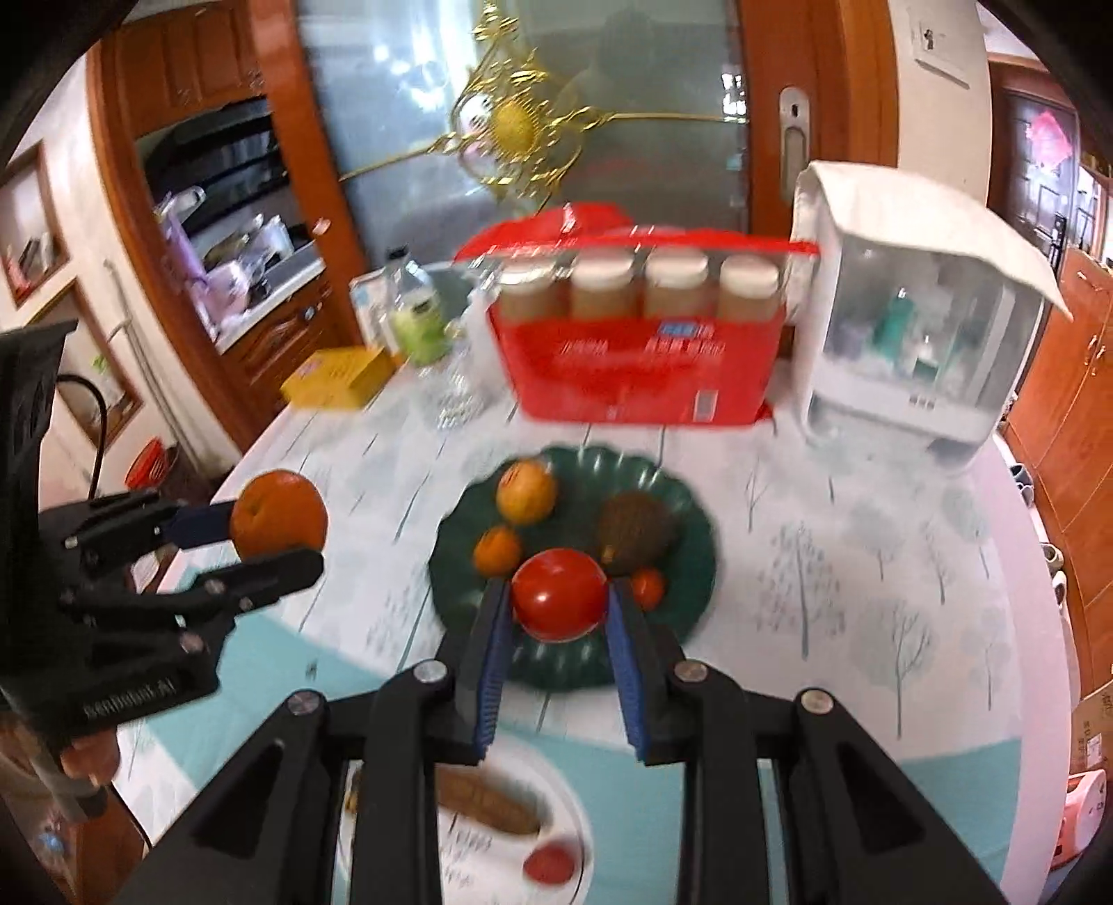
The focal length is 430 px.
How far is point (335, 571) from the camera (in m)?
0.390
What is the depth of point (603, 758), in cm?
25.2
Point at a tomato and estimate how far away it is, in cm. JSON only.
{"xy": [558, 595], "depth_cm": 11.2}
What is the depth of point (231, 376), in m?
1.040
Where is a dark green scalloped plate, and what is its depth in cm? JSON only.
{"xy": [593, 473], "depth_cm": 41.1}
